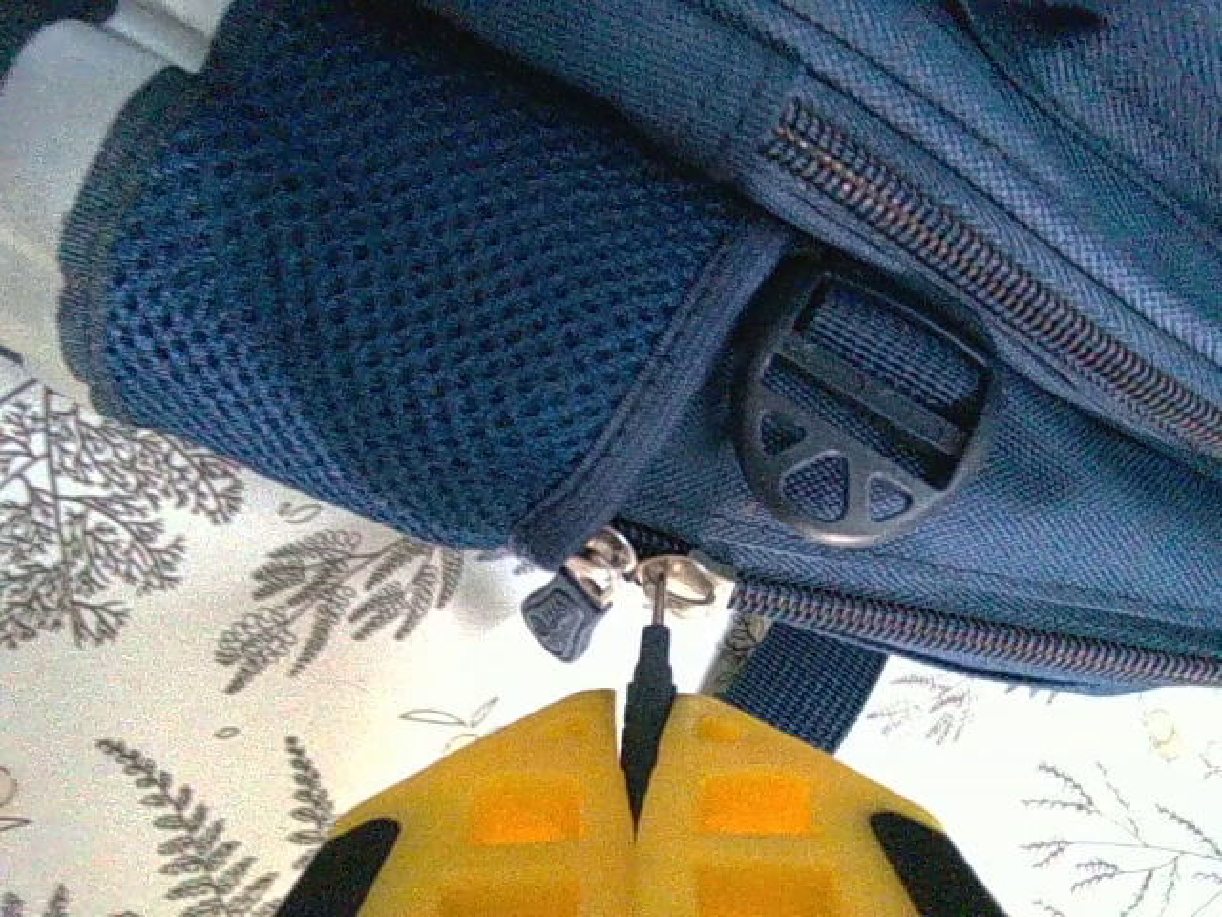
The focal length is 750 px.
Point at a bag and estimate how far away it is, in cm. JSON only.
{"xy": [821, 297], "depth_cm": 10.6}
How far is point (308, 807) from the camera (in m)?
0.13
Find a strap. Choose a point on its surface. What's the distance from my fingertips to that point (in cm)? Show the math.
Where the fingertips would meet: at (631, 732), depth ≈ 9.4 cm
Strap: at (808, 682), depth ≈ 15.4 cm
Forward = object depth - fingertip depth = 15.4 - 9.4 = 6.0 cm
Right of the fingertips ≈ 3.8 cm
Down from the fingertips ≈ 1.2 cm
Total distance = sqrt(forward^2 + right^2 + down^2) = sqrt(6.0^2 + 3.8^2 + 1.2^2) = 7.2 cm
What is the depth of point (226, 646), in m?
0.13
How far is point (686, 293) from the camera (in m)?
0.10
